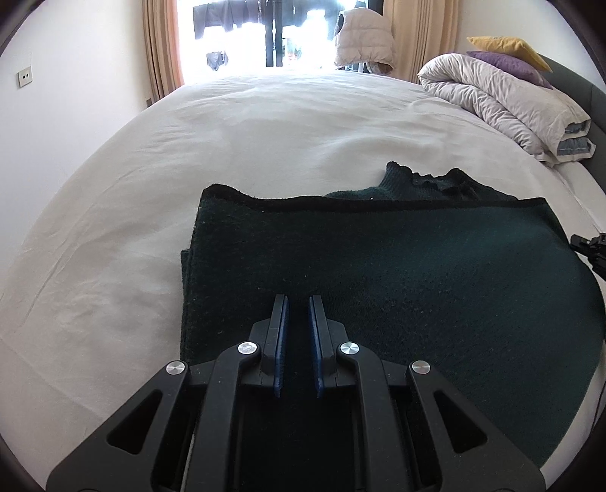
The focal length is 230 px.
more distant of the white bed @ (265, 133) / the sweater @ (417, 284) = the white bed
the spot at pixel (129, 101) depth from viewpoint = 1198 millimeters
the spot at pixel (139, 381) camera distance = 88 millimeters
the spot at pixel (420, 243) depth = 146 millimeters
depth at the spot at pixel (275, 180) = 215 millimeters
